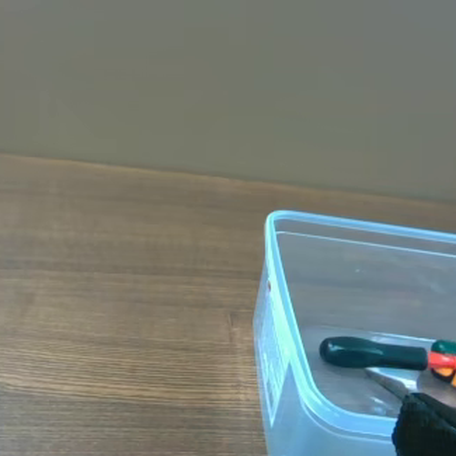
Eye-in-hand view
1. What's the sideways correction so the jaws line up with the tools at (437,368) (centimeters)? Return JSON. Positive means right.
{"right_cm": 18.7}
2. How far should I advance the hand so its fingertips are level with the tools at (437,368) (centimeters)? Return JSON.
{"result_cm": 19.4}
